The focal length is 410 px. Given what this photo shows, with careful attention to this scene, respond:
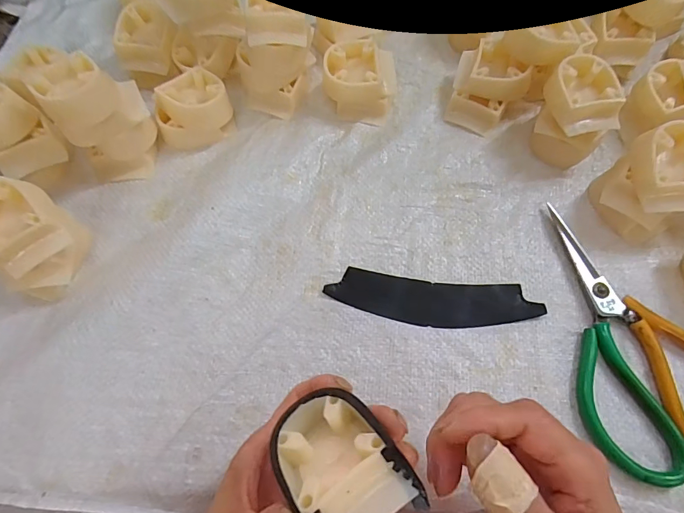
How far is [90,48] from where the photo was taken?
0.421 meters

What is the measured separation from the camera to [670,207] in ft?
0.920

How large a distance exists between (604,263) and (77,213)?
414mm

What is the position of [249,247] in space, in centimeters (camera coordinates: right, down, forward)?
(-7.1, -0.7, 32.5)

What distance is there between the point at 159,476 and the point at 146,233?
0.172 meters

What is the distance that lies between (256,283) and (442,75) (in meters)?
0.259

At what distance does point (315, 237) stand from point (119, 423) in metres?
0.180

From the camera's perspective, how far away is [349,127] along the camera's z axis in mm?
368

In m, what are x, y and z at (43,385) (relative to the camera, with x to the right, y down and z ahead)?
(-0.189, 0.082, 0.274)

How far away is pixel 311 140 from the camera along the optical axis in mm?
359

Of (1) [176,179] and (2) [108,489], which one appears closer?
(2) [108,489]

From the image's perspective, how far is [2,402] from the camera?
27.3 cm

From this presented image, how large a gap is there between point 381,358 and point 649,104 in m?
0.301

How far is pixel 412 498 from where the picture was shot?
0.160 meters

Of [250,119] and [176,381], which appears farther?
[250,119]

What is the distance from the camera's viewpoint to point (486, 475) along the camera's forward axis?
161 mm

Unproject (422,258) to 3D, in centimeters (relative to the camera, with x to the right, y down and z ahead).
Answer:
(6.2, 0.2, 31.4)

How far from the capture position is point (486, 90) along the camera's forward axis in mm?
346

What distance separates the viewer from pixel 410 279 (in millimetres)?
309

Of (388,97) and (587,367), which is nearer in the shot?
(587,367)

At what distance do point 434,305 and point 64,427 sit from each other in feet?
0.834
